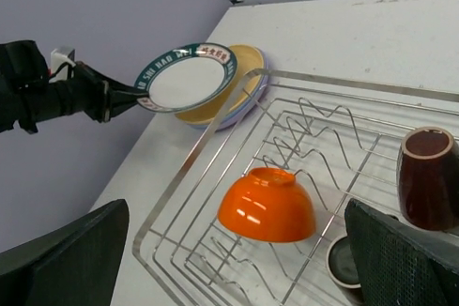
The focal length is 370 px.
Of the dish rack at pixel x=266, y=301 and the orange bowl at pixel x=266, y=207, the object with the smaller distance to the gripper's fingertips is the orange bowl.
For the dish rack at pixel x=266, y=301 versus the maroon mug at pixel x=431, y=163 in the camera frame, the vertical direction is down.
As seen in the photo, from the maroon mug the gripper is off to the left.
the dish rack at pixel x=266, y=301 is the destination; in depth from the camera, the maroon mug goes farther
